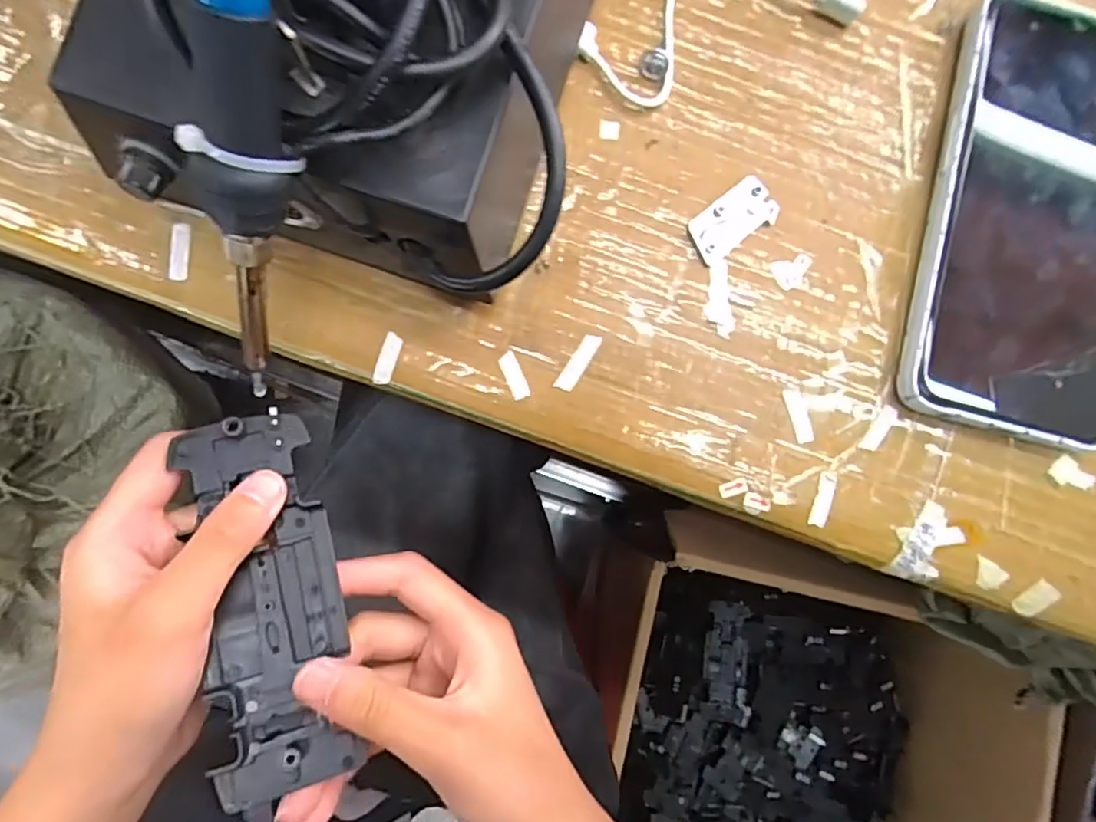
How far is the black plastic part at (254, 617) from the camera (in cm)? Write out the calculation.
Opposite edges: (212, 422), (271, 819)
Real size ~ 14.1 cm
Apparent size = sqrt((271 - 212)**2 + (819 - 422)**2) = 401 px
Focal length ~ 620 px
Depth = focal length * real size / apparent size = 620 * 14.1 / 401 = 21.8 cm
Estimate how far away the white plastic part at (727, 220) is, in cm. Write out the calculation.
Opposite edges: (694, 246), (768, 193)
Real size ~ 3.4 cm
Apparent size = sqrt((768 - 694)**2 + (246 - 193)**2) = 91 px
Depth = focal length * real size / apparent size = 620 * 3.4 / 91 = 23.2 cm
